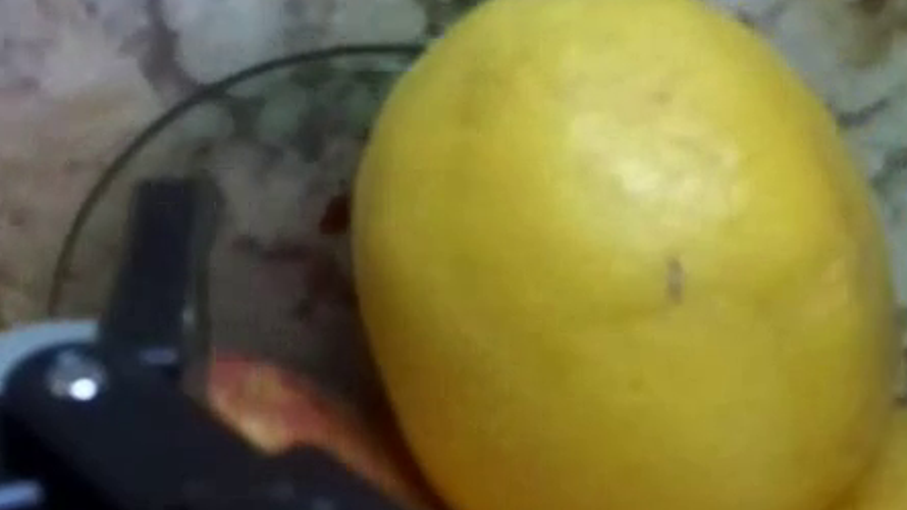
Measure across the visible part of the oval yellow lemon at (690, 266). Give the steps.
True size ≈ 5.8 cm
Edges: (353, 287), (886, 255)
Size in pixels = √((886 - 353)² + (287 - 255)²) = 534 px
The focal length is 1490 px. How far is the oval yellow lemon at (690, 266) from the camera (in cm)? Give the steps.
Distance = focal length · true size / size in pixels = 1490 · 5.8 / 534 = 16.2 cm
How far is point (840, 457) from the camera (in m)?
0.158
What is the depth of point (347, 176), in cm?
19.5
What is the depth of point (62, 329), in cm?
15.7
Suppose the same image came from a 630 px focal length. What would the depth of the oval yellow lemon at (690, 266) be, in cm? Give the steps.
Distance = focal length · true size / size in pixels = 630 · 5.8 / 534 = 6.8 cm
